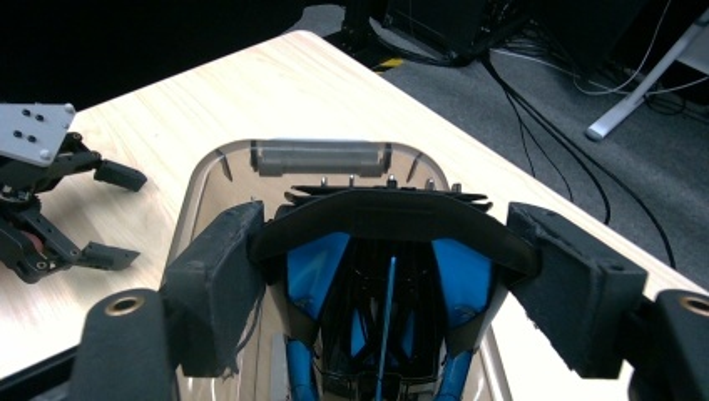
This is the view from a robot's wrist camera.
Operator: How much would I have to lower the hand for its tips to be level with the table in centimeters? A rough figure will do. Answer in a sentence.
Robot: The drop is 22 centimeters.
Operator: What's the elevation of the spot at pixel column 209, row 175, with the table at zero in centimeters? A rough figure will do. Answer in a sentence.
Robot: Its height is 12 centimeters.
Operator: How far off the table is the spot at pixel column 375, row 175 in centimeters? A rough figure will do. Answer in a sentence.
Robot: It's 10 centimeters up.
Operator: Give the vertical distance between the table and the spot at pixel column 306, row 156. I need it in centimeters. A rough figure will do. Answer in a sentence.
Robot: Its height is 12 centimeters.
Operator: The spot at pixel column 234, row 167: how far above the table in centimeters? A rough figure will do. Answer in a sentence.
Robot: It's 12 centimeters up.
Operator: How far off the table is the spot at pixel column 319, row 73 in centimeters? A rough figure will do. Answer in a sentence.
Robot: Its height is 0 centimeters.
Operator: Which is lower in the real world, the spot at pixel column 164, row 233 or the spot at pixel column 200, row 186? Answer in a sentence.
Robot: The spot at pixel column 164, row 233 is lower.
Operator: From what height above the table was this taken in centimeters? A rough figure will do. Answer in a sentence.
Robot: The camera is at 31 centimeters.
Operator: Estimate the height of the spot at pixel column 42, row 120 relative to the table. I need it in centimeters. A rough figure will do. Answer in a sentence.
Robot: Its height is 12 centimeters.
